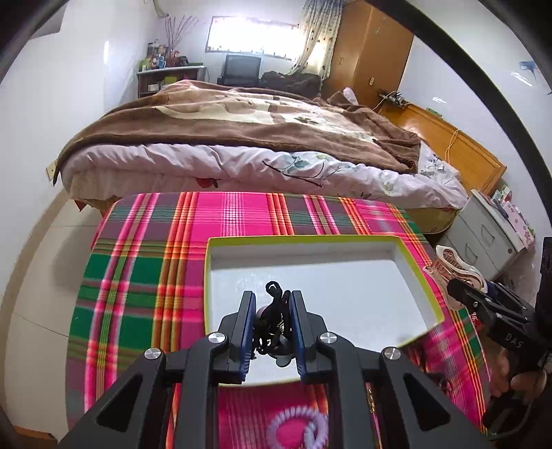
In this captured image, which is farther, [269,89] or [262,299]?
[269,89]

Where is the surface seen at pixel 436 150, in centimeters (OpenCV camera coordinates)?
(125.7, -70.3, 116.1)

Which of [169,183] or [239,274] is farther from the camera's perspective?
[169,183]

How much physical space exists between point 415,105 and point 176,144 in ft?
6.736

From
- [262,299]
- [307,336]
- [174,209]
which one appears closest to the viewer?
[307,336]

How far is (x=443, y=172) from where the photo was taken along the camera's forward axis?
87.5 centimetres

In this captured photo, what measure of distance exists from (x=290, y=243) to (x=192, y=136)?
517 mm

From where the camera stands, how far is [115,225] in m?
0.245

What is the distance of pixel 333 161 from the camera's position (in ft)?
2.089

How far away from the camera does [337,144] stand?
32.58 inches

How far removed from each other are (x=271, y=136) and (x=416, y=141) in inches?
40.29

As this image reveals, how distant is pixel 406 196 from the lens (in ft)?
2.343

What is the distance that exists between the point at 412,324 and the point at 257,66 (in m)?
2.750

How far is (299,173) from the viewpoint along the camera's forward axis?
1.936 ft

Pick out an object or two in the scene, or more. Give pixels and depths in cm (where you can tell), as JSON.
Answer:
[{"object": "lilac coil tie", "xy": [298, 427]}, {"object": "pink plaid cloth", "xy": [138, 276], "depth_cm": 20.5}, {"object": "black cord", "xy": [274, 319]}]

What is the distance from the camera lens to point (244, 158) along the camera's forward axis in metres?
0.557

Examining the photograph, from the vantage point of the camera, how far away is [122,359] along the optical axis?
0.140m

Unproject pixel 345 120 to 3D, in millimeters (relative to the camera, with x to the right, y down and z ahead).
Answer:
(530, -893, 1316)
